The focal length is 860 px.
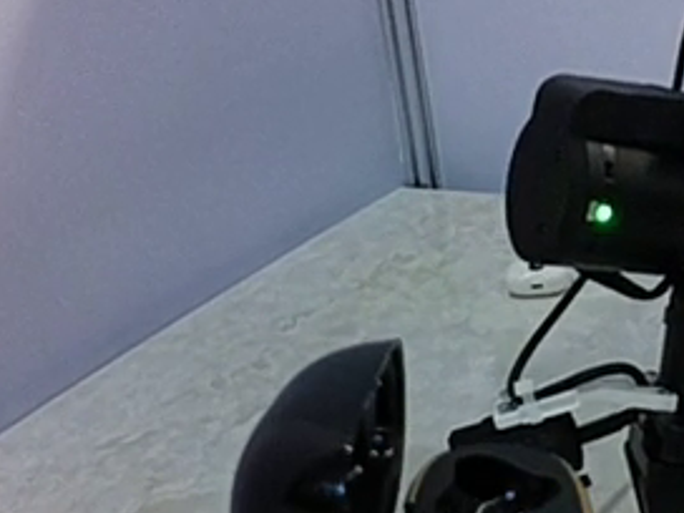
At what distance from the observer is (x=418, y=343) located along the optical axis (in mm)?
646

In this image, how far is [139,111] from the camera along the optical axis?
74.3cm

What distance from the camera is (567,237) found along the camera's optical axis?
27.8 centimetres

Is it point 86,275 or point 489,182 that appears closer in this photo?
point 86,275

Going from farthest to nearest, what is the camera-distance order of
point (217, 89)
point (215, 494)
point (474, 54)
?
point (474, 54) > point (217, 89) > point (215, 494)

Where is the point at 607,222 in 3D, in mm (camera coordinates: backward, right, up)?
(-275, 88, 12)

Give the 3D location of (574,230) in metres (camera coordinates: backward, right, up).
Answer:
(-0.277, 0.077, 0.009)

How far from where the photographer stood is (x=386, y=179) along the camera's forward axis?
1.019m

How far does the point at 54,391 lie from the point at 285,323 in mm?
209

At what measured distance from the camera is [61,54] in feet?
2.223

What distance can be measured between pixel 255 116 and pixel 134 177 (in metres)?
0.157

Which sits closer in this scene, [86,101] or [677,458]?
[677,458]

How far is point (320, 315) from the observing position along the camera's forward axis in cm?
72.3

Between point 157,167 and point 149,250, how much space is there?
0.074 m

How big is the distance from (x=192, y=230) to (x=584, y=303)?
14.56 inches

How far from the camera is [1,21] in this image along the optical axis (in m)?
0.631

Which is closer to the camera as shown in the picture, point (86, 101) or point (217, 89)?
point (86, 101)

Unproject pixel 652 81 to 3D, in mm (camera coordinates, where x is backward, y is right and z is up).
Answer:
(-828, 315, 184)

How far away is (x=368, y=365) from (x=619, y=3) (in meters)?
0.817

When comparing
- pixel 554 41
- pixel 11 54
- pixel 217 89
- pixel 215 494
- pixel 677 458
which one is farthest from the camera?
pixel 554 41

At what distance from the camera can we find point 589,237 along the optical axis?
0.277m

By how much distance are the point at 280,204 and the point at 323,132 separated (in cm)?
10.0

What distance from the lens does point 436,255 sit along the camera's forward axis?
2.623 ft
